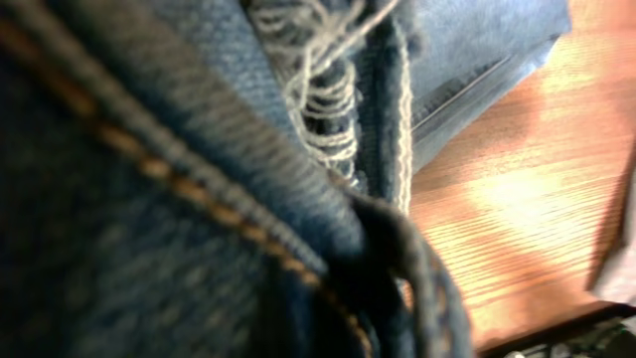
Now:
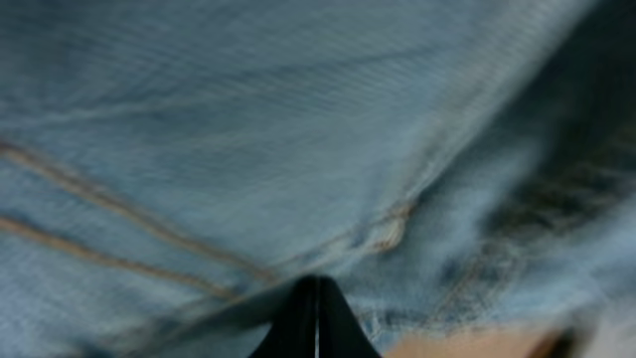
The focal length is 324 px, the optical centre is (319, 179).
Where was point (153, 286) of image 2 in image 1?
[426, 155]
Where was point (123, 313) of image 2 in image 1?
[417, 166]
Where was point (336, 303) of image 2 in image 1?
on the gripper
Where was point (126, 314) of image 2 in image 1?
[418, 167]
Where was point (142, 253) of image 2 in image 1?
[425, 142]
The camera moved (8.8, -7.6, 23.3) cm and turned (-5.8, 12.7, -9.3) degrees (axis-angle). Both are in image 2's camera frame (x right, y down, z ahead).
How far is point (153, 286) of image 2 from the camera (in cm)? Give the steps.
Same point in image 1: (426, 155)
Lens distortion: small
Corrected for the turn = (426, 155) rotated by (5.8, -12.7, 9.3) degrees = (356, 135)
Shift in x = 356 - 153 = 203 px
Pixels from centre = 356 - 319 = 37 px
Depth = (focal length * move right - pixels from centre * move ahead) / shift = (324 * 8.8 - 37 * 23.3) / 203 = (2851.2 - 862.1) / 203 = 1989.1 / 203 = 9.8 cm
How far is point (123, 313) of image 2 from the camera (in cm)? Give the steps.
Same point in image 1: (417, 166)
Lens distortion: small
Corrected for the turn = (417, 166) rotated by (5.8, -12.7, 9.3) degrees = (346, 144)
Shift in x = 346 - 123 = 223 px
Pixels from centre = 346 - 319 = 27 px
Depth = (focal length * move right - pixels from centre * move ahead) / shift = (324 * 8.8 - 27 * 23.3) / 223 = (2851.2 - 629.1) / 223 = 2222.1 / 223 = 10.0 cm
